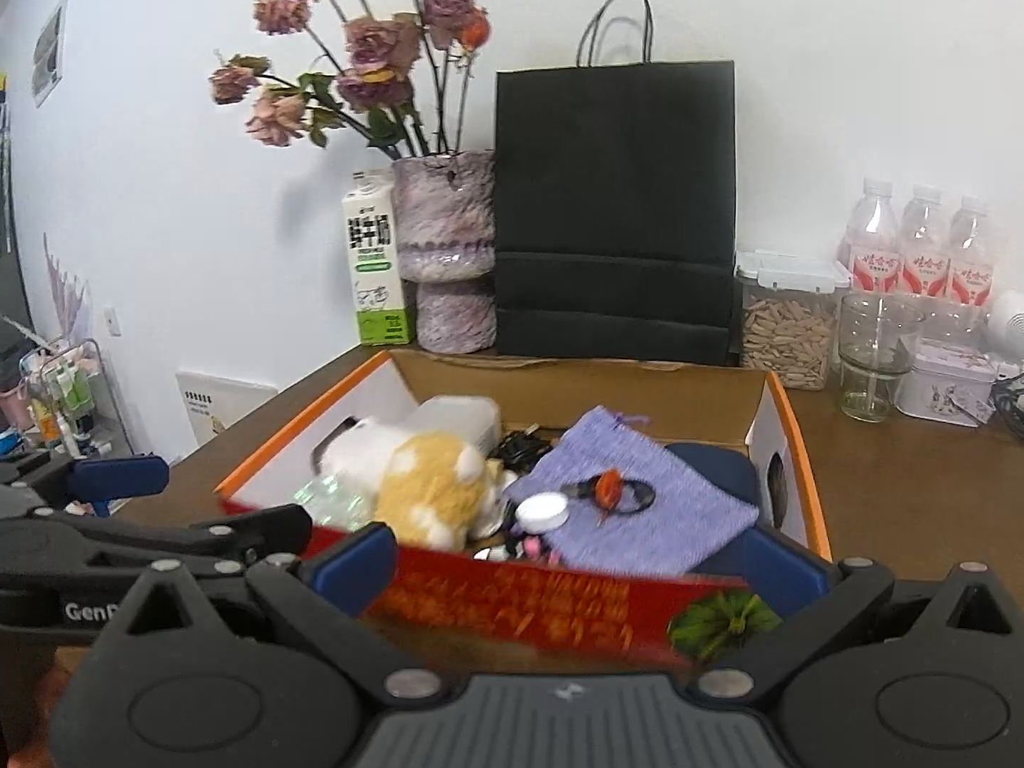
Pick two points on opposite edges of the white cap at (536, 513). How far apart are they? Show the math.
True span ≈ 3.3 cm
Opposite edges: (515, 513), (569, 513)
Apparent span = 569 - 515 = 54 px
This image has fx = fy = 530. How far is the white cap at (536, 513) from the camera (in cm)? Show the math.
Distance from the camera = focal length × true span / apparent span = 530 × 3.3 / 54 = 32.4 cm
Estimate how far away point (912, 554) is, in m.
0.298
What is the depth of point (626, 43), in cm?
51.9
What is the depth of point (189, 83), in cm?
71.6
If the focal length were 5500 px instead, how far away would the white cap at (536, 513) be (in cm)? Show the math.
Distance from the camera = focal length × true span / apparent span = 5500 × 3.3 / 54 = 336.1 cm
